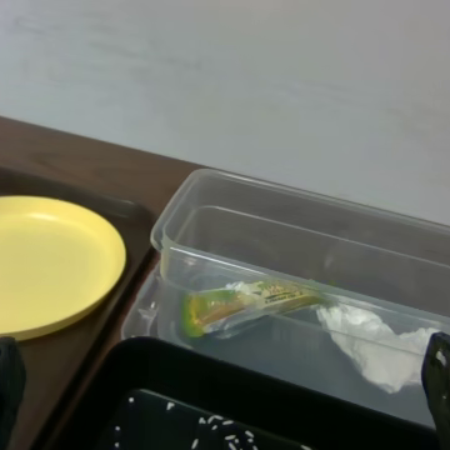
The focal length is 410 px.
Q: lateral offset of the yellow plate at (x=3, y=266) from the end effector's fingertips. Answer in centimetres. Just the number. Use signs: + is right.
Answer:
-18.3
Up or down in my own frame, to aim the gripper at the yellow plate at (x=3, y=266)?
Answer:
down
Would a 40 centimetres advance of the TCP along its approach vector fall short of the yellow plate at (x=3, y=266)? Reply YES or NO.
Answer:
NO
